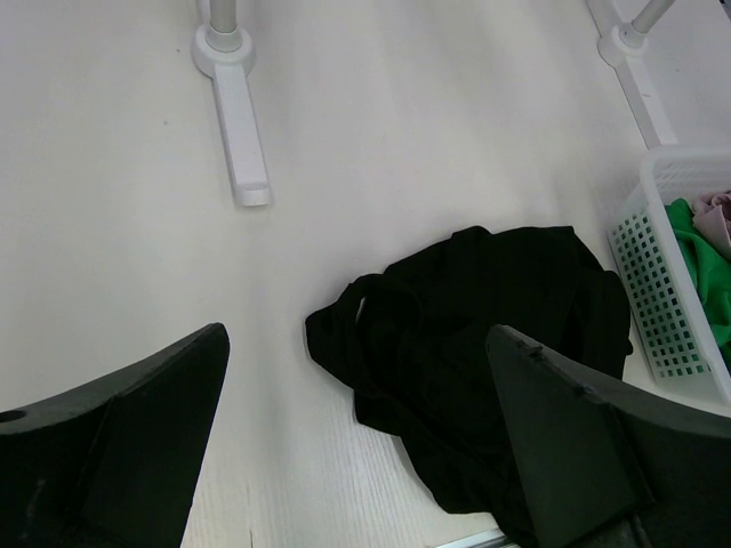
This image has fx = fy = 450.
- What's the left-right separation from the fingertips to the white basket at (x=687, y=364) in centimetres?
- 29.4 cm to the right
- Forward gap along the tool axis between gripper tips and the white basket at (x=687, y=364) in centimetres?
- 12.1 cm
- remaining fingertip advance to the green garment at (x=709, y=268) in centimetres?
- 18.7 cm
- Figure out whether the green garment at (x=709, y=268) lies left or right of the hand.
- Right
